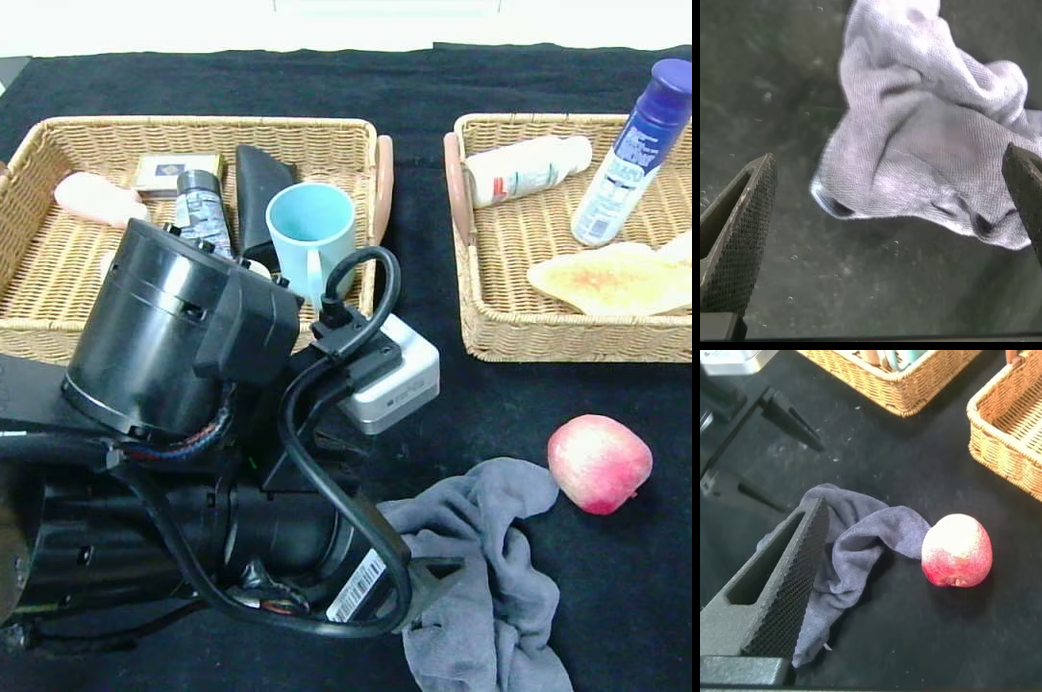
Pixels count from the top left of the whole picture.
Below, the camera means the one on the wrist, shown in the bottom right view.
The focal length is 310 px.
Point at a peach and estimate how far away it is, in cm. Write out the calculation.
Pixel: (959, 549)
Endpoints: (956, 513), (956, 586)
Apparent span = 586 - 513 = 73 px
True span ~ 6.8 cm
Depth = focal length * true span / apparent span = 310 * 6.8 / 73 = 28.9 cm
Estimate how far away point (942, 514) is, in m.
0.36
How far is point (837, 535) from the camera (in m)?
0.35
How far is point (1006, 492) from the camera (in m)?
0.36
